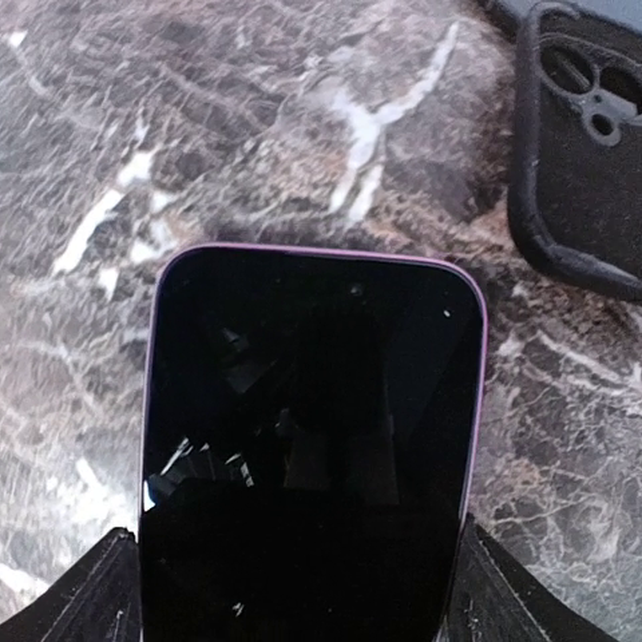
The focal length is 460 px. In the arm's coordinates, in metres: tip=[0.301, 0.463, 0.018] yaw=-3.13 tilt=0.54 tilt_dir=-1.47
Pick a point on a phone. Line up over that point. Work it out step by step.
Phone: at (314, 375)
Spot straight below the gripper: (294, 554)
Offset right in the image ≈ 0.004 m
Offset up in the image ≈ 0.041 m
Image right, in the arm's axes = (cos(yaw), sin(yaw)) = (cos(-3.13), sin(-3.13)) = (-1.000, -0.012)
Image up, in the arm's axes = (-sin(yaw), cos(yaw)) = (0.012, -1.000)
Move = offset right × image right + offset up × image up = 0.004 × (-1.000, -0.012) + 0.041 × (0.012, -1.000) = (-0.004, -0.041) m
New position = tip + move = (0.301, 0.463) + (-0.004, -0.041) = (0.297, 0.422) m
Length of the move = √((-0.004)² + (-0.041)²) = 0.041 m
Lined up before the move (within 0.02 m)? 0.041 ≥ 0.02, so no
